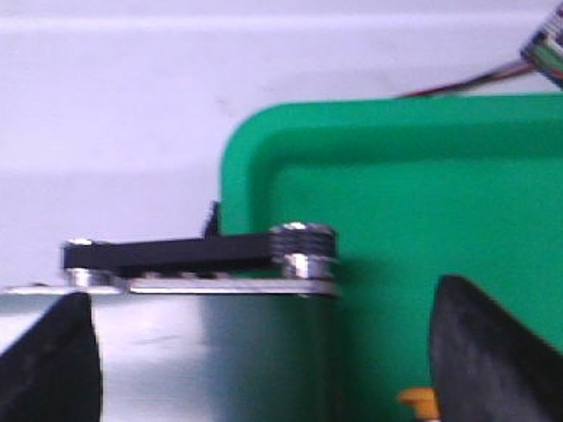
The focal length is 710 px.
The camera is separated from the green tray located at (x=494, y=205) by 0.359 m.
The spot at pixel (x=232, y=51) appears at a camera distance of 0.386 m.
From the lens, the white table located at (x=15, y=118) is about 0.371 m away.
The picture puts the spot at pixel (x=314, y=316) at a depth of 0.276 m.
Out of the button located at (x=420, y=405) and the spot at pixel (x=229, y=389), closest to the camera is the spot at pixel (x=229, y=389).
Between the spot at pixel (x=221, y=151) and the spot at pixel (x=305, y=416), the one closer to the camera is the spot at pixel (x=305, y=416).
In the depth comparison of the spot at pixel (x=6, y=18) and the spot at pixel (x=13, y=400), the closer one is the spot at pixel (x=13, y=400).
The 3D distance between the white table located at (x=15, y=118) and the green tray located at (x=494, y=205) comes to 0.251 m.
